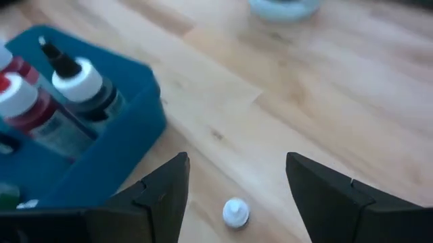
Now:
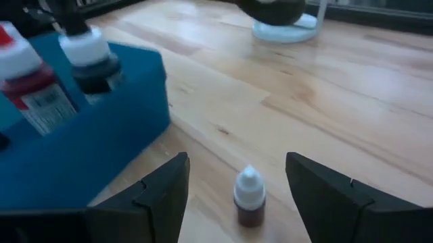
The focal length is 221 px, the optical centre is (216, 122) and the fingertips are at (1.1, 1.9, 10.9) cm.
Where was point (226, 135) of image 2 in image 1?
[219, 139]
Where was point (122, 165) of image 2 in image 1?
[127, 170]
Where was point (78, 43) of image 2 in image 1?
[73, 84]
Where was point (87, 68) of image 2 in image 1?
[86, 102]
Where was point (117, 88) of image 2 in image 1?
[115, 115]
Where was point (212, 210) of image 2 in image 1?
[207, 214]
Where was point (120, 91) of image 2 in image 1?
[120, 118]
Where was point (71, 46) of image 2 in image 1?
[67, 87]
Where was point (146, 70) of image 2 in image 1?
[140, 91]
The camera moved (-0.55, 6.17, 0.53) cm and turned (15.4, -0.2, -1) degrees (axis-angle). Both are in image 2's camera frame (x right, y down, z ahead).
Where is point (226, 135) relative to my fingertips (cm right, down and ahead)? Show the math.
Same point in image 1: (219, 139)
Lens distortion: small
With the camera's turn undone = (219, 139) rotated by (-15.4, 0.2, 1) degrees = (219, 202)
Shift in y = 202 − 135 = 67 px
Pixels from centre = 202 − 122 = 80 px
Depth = (focal length × move down − pixels from centre × move ahead) ÷ shift = (221 × 6.17 − 80 × 0.53) ÷ 67 = (1363.57 − 42.4) ÷ 67 = 1321.17 ÷ 67 = 19.7 cm
Right of the camera = (x − centre x) × depth ÷ focal length = (226 − 216) × 19.7 ÷ 221 = 0.9 cm
Down from the camera = (y − centre y) × depth ÷ focal length = (135 − 122) × 19.7 ÷ 221 = 1.2 cm
From the fingertips = (right, down, depth) − fingertips = (0.9, 1.2, 19.7) − (1.1, 1.9, 10.9) = (-0.2, -0.7, 8.8) cm
Between the fingers? no
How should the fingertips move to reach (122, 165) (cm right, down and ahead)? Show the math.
Same point in image 1: (127, 170)
Lens distortion: small
With the camera's turn undone = (127, 170) rotated by (-15.4, 0.2, 1) degrees = (117, 236)
Shift in y = 236 − 165 = 71 px
Pixels from centre = 236 − 122 = 114 px
Depth = (focal length × move down − pixels from centre × move ahead) ÷ shift = (221 × 6.17 − 114 × 0.53) ÷ 71 = (1363.57 − 60.42) ÷ 71 = 1303.15 ÷ 71 = 18.4 cm
Right of the camera = (x − centre x) × depth ÷ focal length = (122 − 216) × 18.4 ÷ 221 = -7.8 cm
Down from the camera = (y − centre y) × depth ÷ focal length = (165 − 122) × 18.4 ÷ 221 = 3.6 cm
From the fingertips = (right, down, depth) − fingertips = (-7.8, 3.6, 18.4) − (1.1, 1.9, 10.9) = (-8.9, 1.7, 7.5) cm
Between the fingers? no
